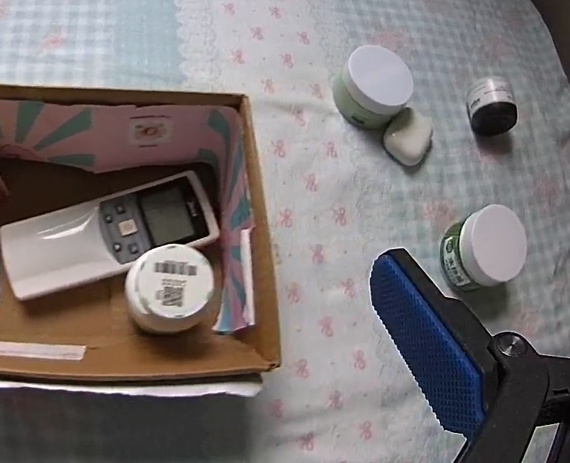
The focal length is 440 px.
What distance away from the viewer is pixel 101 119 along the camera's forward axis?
263 millimetres

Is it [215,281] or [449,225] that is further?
[449,225]

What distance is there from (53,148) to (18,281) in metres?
0.102

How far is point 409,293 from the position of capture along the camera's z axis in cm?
10.0

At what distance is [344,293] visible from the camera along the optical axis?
35.1 centimetres

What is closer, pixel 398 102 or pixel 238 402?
pixel 238 402

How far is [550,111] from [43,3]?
25.52 inches

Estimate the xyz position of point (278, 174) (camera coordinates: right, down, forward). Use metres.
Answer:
(-0.005, -0.047, 0.366)

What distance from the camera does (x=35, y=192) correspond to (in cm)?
29.6

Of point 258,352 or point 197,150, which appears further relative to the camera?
point 197,150

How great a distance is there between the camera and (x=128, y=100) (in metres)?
0.253

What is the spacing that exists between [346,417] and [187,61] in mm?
335

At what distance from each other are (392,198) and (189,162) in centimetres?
18.4

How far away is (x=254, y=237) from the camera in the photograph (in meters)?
0.254

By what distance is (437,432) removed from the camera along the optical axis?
1.101ft

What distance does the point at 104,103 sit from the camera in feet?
0.820

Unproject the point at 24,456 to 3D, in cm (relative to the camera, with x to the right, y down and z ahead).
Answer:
(-16.4, 16.7, 24.0)

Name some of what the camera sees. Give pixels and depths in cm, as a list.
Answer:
- pale green jar (372, 85): 38.5 cm
- small black jar (491, 107): 43.2 cm
- white-lidded green jar (483, 246): 35.3 cm
- cardboard box (266, 258): 24.6 cm
- white pill bottle (170, 287): 24.8 cm
- white remote (108, 234): 29.6 cm
